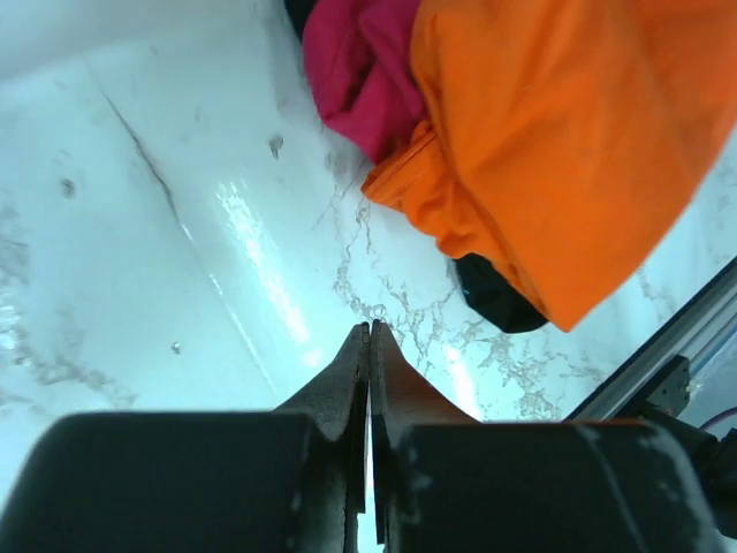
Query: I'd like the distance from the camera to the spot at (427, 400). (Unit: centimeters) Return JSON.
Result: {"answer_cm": 8.4}
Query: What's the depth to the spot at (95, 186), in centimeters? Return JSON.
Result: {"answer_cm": 17.4}
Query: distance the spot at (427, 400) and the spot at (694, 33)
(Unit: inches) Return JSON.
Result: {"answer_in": 10.6}
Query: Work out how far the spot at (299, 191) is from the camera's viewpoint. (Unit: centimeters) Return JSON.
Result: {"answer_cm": 21.9}
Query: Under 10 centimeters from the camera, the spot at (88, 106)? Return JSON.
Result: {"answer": false}
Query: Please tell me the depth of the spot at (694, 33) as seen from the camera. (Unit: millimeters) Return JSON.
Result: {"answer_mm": 237}
